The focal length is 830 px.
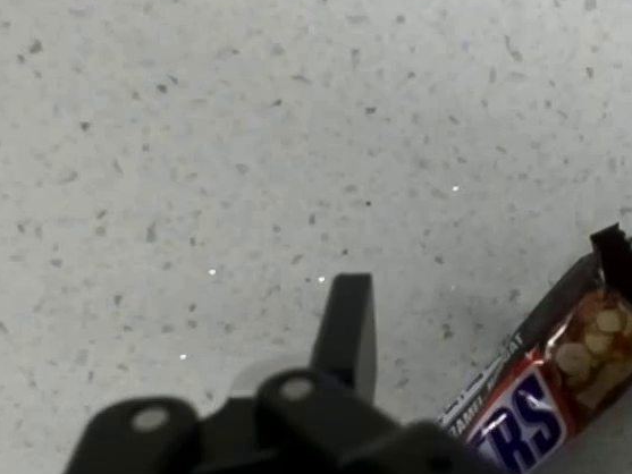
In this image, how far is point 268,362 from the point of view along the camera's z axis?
0.738 feet

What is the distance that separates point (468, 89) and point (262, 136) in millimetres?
53

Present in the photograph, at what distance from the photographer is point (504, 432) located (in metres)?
0.20

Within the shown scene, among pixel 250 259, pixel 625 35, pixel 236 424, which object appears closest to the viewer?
pixel 236 424

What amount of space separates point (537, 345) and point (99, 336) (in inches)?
4.49

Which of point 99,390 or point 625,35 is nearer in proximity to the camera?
point 625,35

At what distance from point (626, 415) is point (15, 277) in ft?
0.55

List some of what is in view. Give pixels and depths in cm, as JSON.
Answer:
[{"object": "bar", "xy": [575, 370], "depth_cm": 19.4}]

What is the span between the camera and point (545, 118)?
0.20 metres

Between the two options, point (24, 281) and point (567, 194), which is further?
point (24, 281)

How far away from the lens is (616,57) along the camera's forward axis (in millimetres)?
197

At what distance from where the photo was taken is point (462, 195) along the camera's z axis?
0.689 ft

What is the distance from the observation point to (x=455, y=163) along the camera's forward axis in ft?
0.68

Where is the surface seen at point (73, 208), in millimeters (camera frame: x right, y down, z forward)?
(-60, -8, 221)

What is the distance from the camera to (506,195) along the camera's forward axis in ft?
0.69

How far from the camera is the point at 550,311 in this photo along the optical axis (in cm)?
20.1

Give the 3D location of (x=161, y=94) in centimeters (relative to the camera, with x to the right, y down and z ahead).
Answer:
(-3.7, -3.5, 21.1)

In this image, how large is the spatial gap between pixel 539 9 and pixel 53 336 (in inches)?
5.93
